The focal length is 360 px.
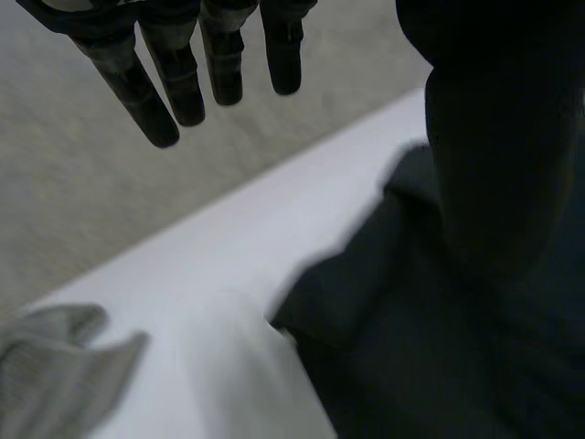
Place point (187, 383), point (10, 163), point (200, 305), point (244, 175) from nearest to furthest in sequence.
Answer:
point (187, 383)
point (200, 305)
point (10, 163)
point (244, 175)

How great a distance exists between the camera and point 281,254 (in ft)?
1.336

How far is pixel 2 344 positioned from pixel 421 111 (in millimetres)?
690

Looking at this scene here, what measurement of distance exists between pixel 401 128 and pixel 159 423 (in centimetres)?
55.7

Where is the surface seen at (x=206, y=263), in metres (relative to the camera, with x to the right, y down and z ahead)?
(-0.111, 0.052, 0.456)

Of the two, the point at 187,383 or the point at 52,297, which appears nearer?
the point at 187,383

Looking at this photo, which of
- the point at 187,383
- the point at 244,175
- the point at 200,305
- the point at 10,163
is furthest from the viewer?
the point at 244,175

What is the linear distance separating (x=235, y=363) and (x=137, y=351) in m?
0.109

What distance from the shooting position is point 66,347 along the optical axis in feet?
1.183

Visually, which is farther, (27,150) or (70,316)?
(27,150)

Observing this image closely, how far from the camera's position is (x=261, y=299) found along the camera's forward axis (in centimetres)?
34.8

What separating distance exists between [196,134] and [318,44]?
29.6 cm

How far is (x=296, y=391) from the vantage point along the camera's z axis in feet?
0.813

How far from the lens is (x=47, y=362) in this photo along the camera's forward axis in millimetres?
341

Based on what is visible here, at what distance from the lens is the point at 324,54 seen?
70.4cm

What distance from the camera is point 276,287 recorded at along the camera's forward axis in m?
0.356

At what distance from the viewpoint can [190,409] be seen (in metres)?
0.265

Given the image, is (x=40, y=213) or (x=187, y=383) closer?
(x=187, y=383)

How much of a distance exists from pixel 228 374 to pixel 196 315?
0.099 metres

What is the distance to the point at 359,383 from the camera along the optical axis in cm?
23.5

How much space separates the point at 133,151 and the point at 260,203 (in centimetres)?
23.0

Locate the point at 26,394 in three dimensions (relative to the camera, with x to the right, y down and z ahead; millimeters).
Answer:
(-233, 151, 311)

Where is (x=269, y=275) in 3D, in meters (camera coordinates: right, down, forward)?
(-0.025, 0.056, 0.378)
